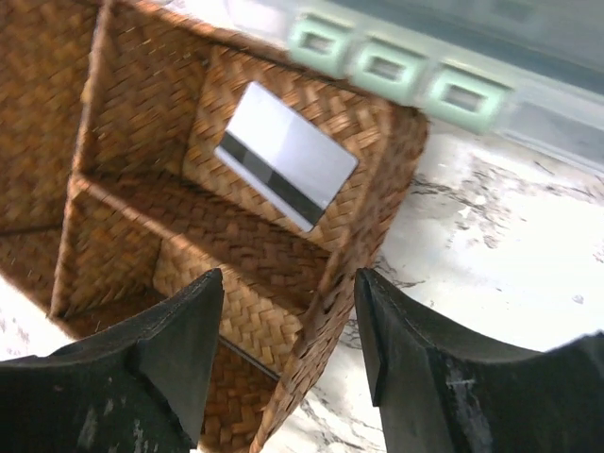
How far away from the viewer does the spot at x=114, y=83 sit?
19.2 cm
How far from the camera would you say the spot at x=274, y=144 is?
22.7 cm
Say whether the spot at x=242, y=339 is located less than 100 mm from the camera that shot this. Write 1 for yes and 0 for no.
0
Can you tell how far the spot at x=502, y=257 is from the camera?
18.6 cm
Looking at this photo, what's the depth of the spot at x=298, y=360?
15.4 cm
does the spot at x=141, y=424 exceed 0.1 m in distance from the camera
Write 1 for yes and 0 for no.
0
